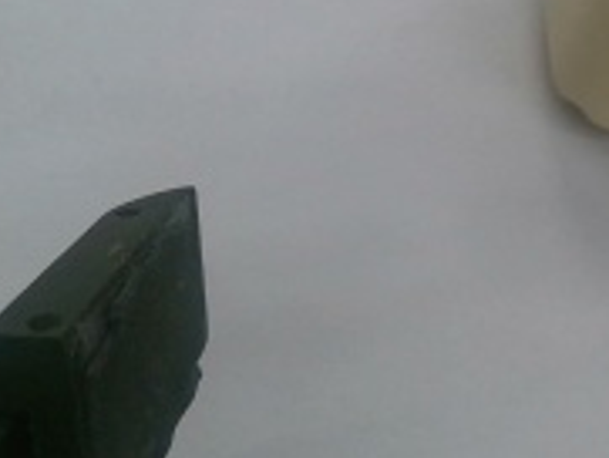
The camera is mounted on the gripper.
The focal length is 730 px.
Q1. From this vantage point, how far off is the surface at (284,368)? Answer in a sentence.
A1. From the lens, the surface at (284,368) is about 16 cm away.

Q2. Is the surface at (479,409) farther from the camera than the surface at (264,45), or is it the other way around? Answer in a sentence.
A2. In this photo, of the surface at (479,409) and the surface at (264,45), the more distant one is the surface at (264,45).

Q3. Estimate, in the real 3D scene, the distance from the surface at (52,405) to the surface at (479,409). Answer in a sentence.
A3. The actual distance between the surface at (52,405) and the surface at (479,409) is close to 11 cm.

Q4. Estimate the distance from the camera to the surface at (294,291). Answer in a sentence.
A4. The surface at (294,291) sits 17 cm from the camera.

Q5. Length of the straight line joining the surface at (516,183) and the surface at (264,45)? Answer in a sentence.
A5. The segment joining the surface at (516,183) and the surface at (264,45) has a length of 8 cm.

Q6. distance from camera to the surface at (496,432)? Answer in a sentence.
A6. From the lens, the surface at (496,432) is about 16 cm away.

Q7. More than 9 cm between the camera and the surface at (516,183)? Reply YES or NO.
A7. YES

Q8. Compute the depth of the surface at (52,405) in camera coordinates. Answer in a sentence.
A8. The z-distance from the camera to the surface at (52,405) is 7 cm.

